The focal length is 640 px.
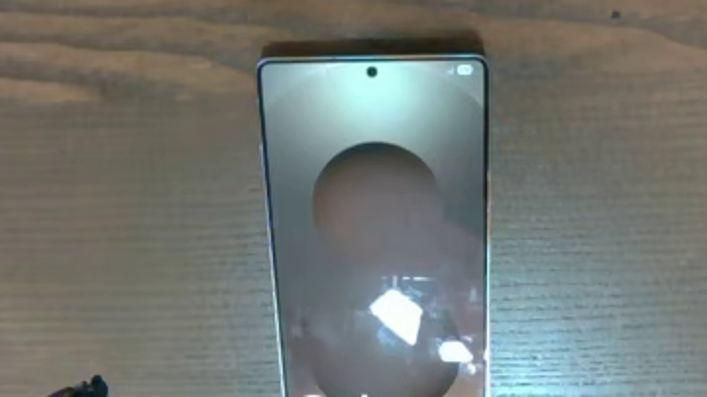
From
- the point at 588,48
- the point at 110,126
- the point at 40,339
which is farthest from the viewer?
the point at 40,339

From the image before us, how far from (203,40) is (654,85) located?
15.6 centimetres

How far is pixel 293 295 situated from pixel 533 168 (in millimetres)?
97

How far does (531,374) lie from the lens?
243 mm

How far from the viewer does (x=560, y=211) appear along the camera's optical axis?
0.742 ft

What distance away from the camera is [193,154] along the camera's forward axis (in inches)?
9.20

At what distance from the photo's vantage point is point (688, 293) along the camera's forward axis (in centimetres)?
23.0

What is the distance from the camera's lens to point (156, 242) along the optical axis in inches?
9.57

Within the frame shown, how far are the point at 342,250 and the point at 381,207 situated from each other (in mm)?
21

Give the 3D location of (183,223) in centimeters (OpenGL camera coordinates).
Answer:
(-6.0, -0.9, -24.0)

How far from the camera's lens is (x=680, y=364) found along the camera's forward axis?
0.777 feet

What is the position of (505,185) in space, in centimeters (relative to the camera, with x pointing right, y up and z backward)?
(5.5, 0.5, -22.6)

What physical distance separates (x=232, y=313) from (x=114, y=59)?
9.8 cm

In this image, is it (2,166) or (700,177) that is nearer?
(700,177)

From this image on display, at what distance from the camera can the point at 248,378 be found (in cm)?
25.4

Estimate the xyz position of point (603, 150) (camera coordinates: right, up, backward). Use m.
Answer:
(0.090, 0.017, -0.220)

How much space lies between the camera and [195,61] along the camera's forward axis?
0.226 metres

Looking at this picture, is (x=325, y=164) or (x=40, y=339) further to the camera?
(x=40, y=339)

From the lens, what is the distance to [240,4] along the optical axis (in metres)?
0.220

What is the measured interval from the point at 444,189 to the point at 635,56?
0.265 ft

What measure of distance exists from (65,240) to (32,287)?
23 mm

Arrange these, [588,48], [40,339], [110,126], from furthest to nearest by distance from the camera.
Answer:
1. [40,339]
2. [110,126]
3. [588,48]

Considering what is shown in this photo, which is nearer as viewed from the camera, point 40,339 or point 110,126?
point 110,126
